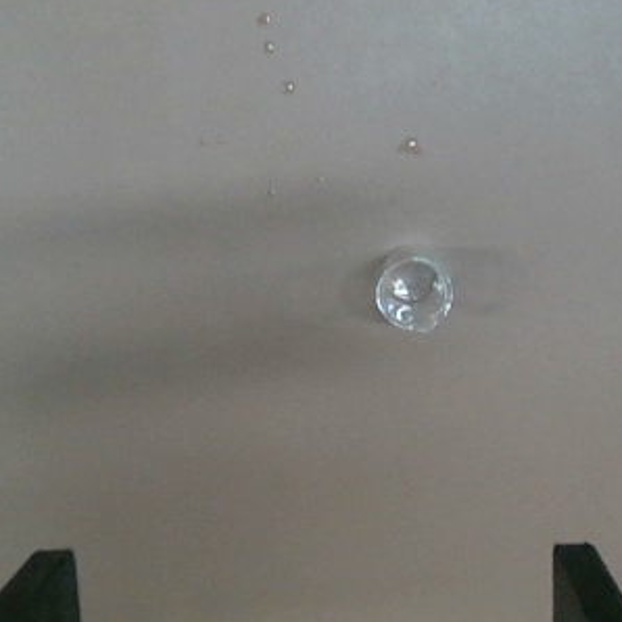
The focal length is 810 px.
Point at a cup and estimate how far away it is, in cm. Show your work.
Location: (410, 293)
Opposite edges: (376, 280), (451, 305)
Apparent size = √((451 − 376)² + (305 − 280)²) = 79 px
Real size ≈ 5.9 cm
Distance = focal length × real size ÷ apparent size = 810 × 5.9 ÷ 79 = 60.5 cm
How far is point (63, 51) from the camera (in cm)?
56.5
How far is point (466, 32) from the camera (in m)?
0.560
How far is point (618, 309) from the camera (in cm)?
60.1
